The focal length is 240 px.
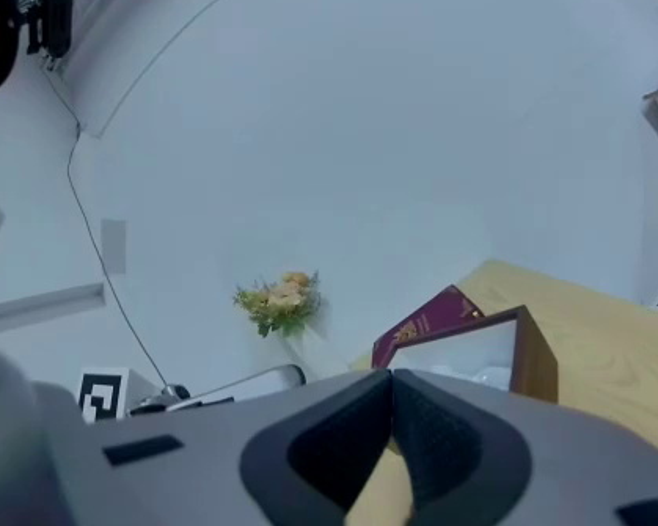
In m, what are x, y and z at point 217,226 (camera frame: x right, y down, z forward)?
(-0.328, -0.102, 0.690)

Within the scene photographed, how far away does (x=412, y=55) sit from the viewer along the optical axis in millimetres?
505

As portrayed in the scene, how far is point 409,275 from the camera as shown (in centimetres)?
56.6

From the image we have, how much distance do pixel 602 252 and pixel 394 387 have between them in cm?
82.3

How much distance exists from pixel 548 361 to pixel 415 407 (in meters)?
0.20

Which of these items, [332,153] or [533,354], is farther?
[332,153]

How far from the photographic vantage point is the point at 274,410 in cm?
7.1

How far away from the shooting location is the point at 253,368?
71.0cm

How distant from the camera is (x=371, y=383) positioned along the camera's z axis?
0.09 meters

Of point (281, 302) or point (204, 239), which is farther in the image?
point (204, 239)

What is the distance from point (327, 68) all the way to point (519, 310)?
747 mm

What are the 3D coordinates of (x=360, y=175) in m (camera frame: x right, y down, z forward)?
(0.074, -0.222, 0.573)

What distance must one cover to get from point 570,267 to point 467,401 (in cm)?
72.3

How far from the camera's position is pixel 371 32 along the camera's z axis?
1.727 feet

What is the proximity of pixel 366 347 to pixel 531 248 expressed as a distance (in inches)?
20.45

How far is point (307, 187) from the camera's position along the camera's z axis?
61.0 centimetres

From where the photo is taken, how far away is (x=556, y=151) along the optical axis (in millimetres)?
424

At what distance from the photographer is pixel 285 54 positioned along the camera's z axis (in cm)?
59.8

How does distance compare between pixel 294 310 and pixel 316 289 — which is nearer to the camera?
pixel 294 310

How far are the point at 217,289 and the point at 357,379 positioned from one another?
2.314ft

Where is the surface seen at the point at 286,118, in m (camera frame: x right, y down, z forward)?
(-0.132, -0.396, 0.609)
